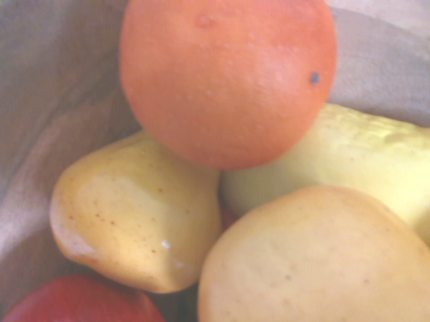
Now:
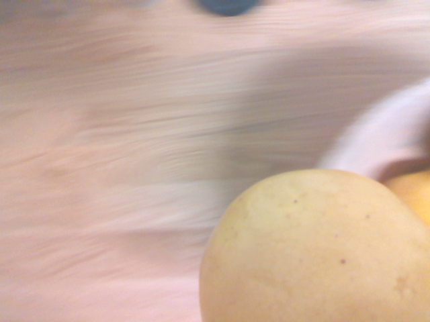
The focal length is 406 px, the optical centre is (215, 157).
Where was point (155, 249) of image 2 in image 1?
out of view
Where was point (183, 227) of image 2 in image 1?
out of view
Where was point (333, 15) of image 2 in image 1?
out of view
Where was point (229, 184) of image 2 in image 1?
out of view
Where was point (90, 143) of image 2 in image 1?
out of view
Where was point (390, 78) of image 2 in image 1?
out of view
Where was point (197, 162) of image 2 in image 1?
out of view
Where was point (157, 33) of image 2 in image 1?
out of view
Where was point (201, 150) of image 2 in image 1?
out of view
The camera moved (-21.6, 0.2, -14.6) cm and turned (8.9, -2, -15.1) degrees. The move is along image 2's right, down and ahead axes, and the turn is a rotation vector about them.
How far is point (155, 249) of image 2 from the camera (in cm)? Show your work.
Match in image 1: out of view, so can't triangulate
Estimated depth ≈ 42.3 cm
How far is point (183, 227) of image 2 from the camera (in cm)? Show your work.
Match in image 1: out of view, so can't triangulate
Estimated depth ≈ 42.3 cm
